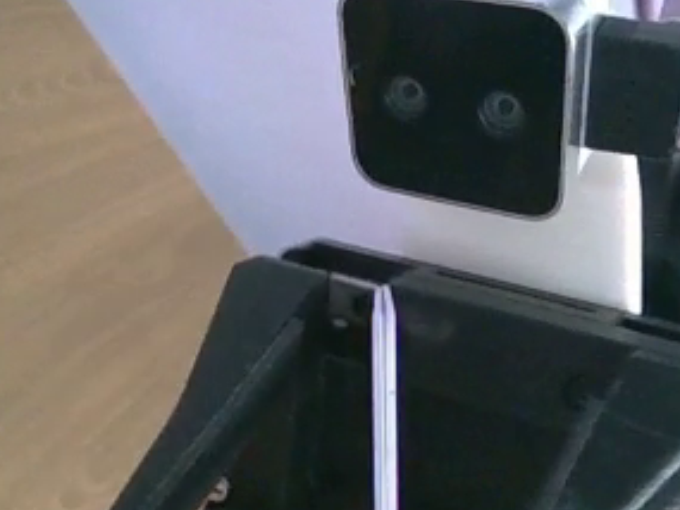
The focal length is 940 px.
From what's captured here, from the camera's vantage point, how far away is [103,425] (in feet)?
1.69

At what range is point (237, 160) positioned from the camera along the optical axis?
2.450 feet

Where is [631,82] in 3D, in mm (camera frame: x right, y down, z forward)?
(48, -28, 152)

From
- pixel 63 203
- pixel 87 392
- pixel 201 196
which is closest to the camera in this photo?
pixel 87 392

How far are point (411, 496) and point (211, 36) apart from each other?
0.59 m

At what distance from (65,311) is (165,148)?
20.2 centimetres

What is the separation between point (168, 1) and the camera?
2.373 ft

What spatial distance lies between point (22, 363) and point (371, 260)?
344 mm

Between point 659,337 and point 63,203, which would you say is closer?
point 659,337

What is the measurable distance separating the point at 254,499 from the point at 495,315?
2.39 inches

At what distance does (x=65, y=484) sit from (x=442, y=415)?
1.131 feet

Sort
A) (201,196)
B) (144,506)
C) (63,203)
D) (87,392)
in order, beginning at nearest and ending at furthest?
(144,506) < (87,392) < (63,203) < (201,196)

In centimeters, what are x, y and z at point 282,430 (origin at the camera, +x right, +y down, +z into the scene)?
(-1.1, 3.4, 18.1)

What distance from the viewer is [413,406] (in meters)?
0.18

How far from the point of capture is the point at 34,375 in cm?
49.4

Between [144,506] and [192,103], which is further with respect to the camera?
[192,103]

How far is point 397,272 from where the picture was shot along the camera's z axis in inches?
7.52

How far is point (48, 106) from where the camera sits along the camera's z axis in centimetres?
61.6

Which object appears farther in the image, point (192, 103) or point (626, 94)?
point (192, 103)

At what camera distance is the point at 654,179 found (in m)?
0.24

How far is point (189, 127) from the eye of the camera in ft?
2.46

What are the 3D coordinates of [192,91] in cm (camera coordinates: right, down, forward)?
(-11.5, -12.7, 74.0)

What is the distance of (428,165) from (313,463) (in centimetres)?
6.9
